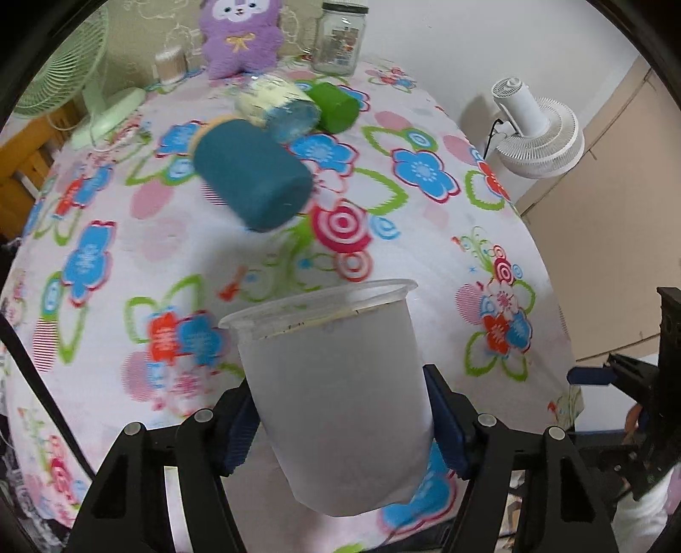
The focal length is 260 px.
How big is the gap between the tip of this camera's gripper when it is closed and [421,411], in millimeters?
53

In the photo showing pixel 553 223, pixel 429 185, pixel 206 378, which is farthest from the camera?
pixel 553 223

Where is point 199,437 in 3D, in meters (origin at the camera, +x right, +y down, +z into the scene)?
(-0.044, 0.043, 0.063)

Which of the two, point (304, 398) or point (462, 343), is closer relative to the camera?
point (304, 398)

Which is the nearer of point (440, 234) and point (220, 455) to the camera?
point (220, 455)

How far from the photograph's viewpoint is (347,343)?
0.08 metres

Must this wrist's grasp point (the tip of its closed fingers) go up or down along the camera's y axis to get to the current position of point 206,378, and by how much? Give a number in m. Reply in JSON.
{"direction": "down", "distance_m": 0.022}

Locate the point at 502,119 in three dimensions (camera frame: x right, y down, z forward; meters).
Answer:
(0.415, -0.462, 0.470)

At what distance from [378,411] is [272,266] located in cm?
14.4

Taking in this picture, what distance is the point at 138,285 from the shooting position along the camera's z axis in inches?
6.64

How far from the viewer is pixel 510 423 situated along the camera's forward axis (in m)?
0.18

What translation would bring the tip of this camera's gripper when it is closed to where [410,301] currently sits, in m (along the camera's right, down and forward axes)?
(0.053, -0.031, 0.069)

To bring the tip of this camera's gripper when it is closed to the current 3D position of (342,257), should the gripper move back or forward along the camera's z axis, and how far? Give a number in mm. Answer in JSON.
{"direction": "forward", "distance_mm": 73}

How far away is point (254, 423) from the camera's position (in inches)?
3.54

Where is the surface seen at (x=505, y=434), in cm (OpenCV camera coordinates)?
(5.1, 4.4, 6.3)

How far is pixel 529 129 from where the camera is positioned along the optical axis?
0.43m

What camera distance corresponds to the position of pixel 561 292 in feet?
2.77

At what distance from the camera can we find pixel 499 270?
8.94 inches

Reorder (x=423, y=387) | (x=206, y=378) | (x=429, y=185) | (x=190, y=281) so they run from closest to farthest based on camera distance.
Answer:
(x=423, y=387)
(x=206, y=378)
(x=190, y=281)
(x=429, y=185)

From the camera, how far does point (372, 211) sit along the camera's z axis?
22.4 cm

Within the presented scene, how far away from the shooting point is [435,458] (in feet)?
0.53

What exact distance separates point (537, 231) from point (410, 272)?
1197 millimetres

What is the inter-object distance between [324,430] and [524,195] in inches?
55.41

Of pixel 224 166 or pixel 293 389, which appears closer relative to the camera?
pixel 293 389

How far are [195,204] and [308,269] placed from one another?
0.414 ft

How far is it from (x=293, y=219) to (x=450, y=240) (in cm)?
14.4

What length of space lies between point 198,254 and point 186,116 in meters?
0.24
